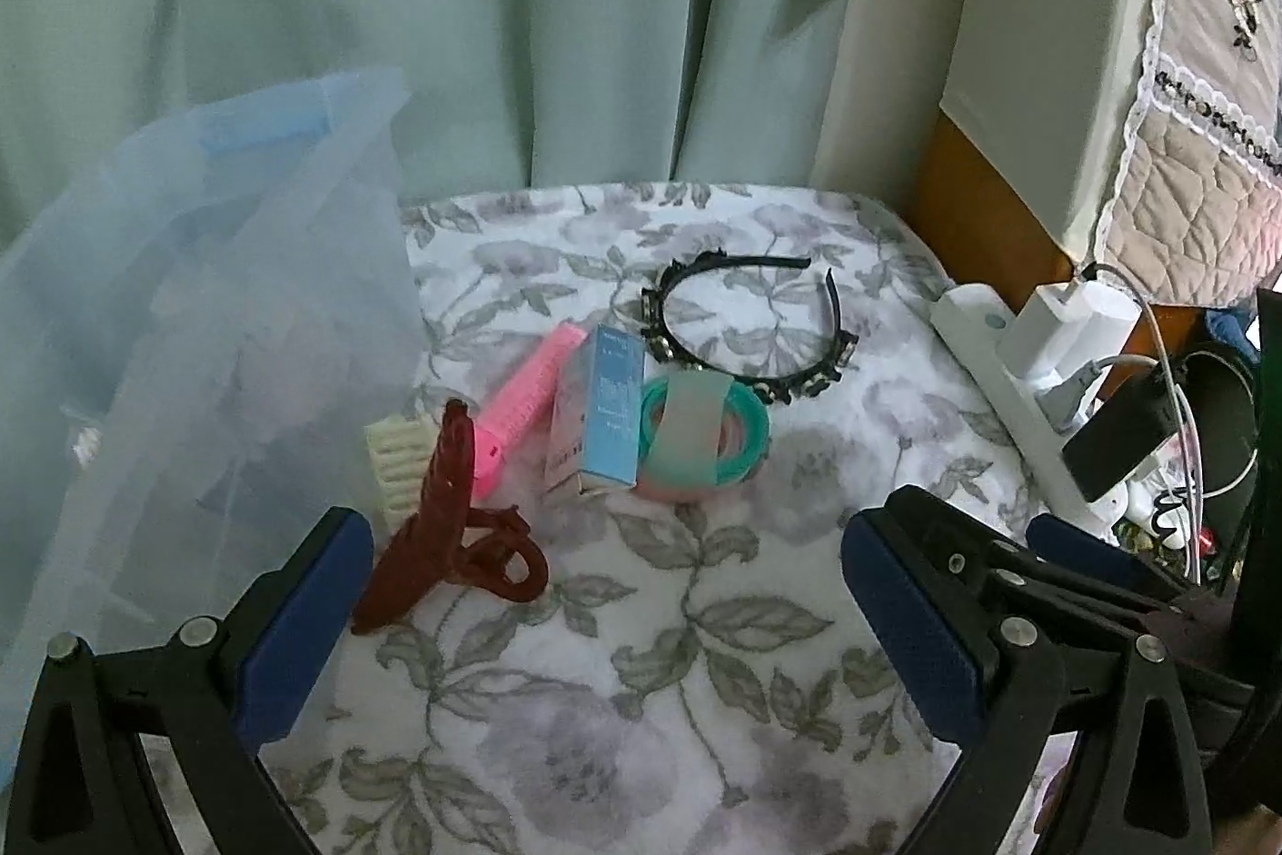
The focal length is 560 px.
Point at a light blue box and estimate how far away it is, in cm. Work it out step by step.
Pixel: (601, 410)
Edges: (589, 494), (601, 325)
Apparent size = sqrt((601 - 589)^2 + (494 - 325)^2) = 169 px
True size ≈ 7.5 cm
Distance from the camera = focal length * true size / apparent size = 560 * 7.5 / 169 = 24.9 cm
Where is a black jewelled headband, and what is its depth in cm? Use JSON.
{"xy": [744, 320], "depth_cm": 34.6}
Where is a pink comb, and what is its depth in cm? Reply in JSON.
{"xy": [520, 405], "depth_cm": 27.6}
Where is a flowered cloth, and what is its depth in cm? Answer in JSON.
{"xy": [650, 683], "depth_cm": 19.7}
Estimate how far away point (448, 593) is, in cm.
22.5
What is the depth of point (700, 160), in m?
0.43
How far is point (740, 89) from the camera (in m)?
0.38
